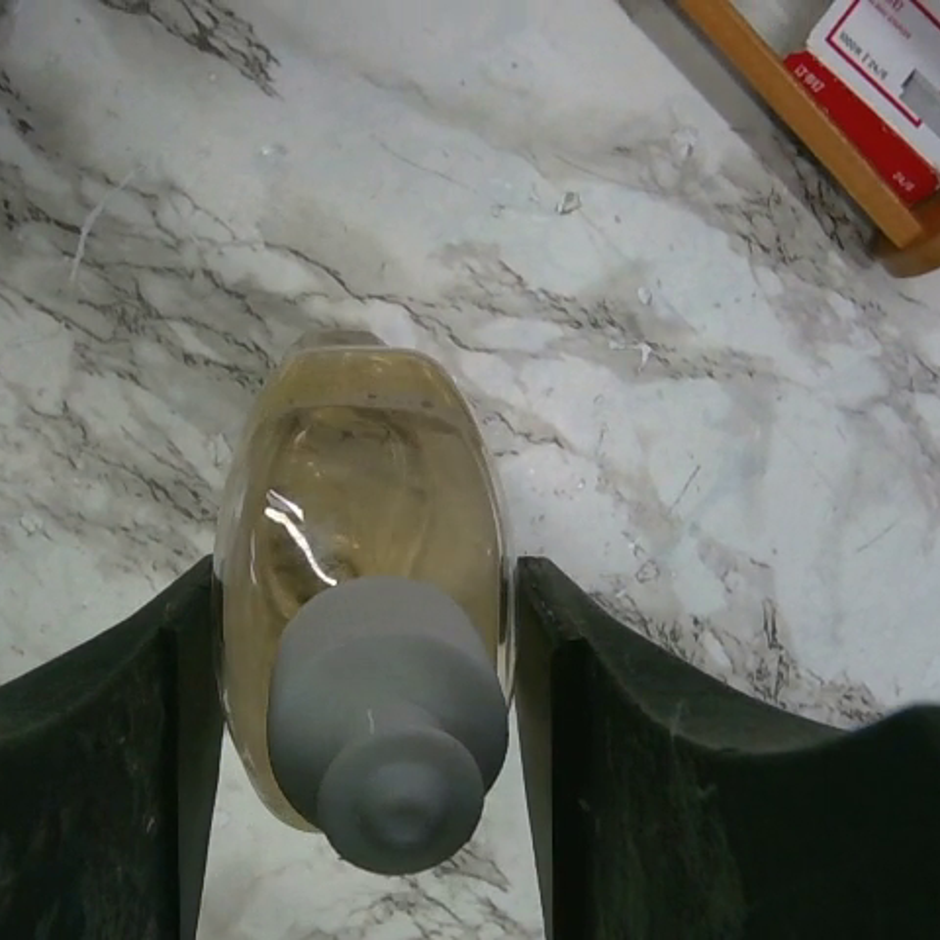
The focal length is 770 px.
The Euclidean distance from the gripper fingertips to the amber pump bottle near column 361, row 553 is 1.3 centimetres.
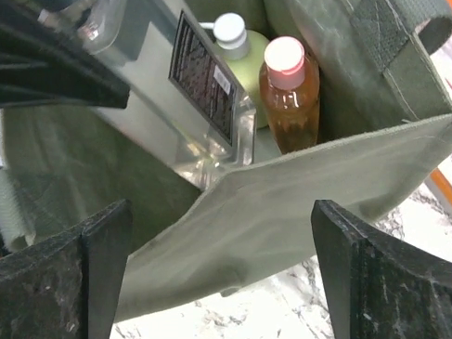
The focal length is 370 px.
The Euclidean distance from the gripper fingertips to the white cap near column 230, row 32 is 23.4 centimetres.
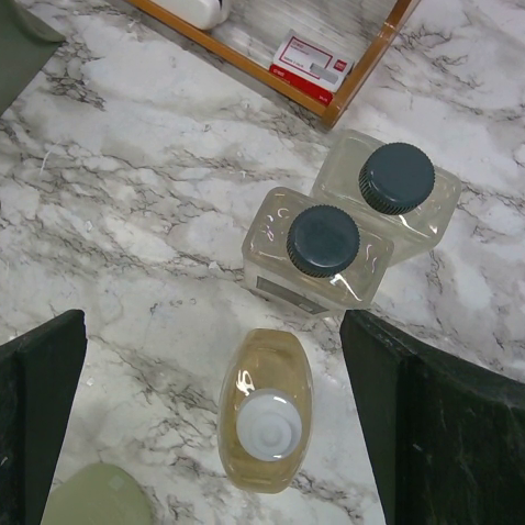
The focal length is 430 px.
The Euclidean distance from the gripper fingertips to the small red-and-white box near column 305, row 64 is 32.9 centimetres.
